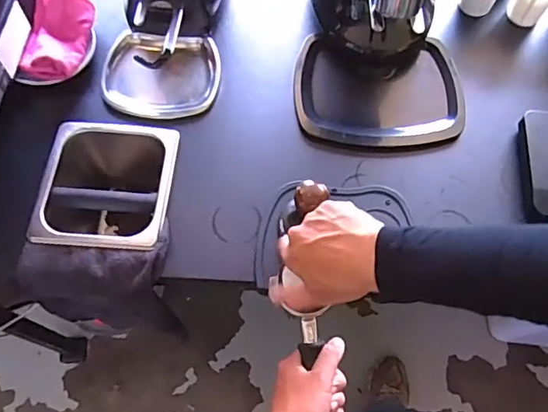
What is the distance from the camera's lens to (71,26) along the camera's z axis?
29.92 inches

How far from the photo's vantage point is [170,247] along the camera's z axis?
644 mm

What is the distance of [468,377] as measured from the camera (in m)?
1.488

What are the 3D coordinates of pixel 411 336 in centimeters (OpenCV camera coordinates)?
(41.4, 39.3, 151.2)

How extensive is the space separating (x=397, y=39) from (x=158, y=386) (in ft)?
3.817

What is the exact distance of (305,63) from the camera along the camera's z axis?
76.0cm

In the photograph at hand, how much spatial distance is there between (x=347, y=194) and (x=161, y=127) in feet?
0.897

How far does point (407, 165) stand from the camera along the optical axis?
69.3 cm

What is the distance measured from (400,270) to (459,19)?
58.9 centimetres

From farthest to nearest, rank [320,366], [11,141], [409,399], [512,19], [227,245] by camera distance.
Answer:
[409,399], [512,19], [11,141], [227,245], [320,366]

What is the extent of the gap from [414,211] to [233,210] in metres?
0.238

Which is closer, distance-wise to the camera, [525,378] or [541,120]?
[541,120]

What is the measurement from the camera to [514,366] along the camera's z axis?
148.6cm

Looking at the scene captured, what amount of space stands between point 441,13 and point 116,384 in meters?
1.273

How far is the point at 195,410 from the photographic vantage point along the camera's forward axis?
144.4 cm

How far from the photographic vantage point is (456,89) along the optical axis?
73.9 centimetres

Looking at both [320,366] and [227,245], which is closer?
[320,366]

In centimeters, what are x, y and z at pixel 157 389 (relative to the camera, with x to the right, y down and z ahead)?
(-32.8, 51.9, 146.6)

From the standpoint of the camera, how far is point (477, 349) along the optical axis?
151.5 centimetres

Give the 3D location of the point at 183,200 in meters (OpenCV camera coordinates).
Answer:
(-0.118, -0.007, 0.674)

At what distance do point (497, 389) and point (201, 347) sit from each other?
2.890ft

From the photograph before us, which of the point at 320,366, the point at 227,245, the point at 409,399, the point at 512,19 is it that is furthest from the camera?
the point at 409,399

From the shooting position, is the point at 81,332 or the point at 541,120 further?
the point at 81,332
